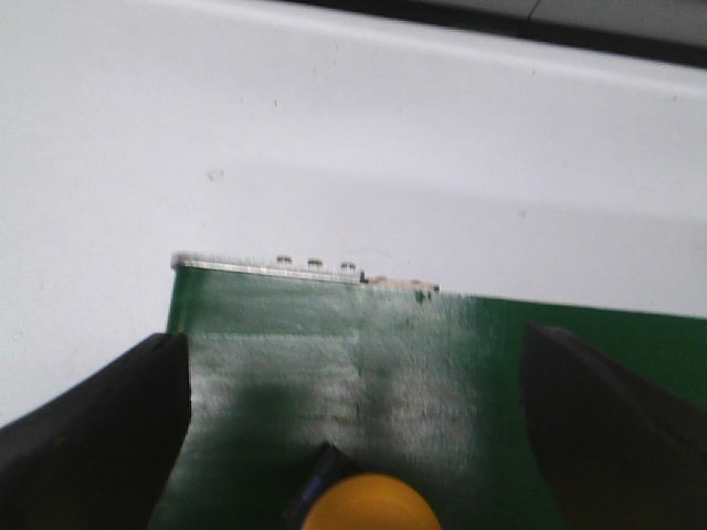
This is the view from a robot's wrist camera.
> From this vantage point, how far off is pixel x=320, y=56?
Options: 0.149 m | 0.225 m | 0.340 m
0.340 m
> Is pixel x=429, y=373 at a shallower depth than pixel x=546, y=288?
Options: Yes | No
Yes
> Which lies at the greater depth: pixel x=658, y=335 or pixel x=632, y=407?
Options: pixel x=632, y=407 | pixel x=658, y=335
pixel x=658, y=335
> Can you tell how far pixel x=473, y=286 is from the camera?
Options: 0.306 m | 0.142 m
0.306 m
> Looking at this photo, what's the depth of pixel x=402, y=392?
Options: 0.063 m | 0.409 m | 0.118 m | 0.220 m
0.220 m
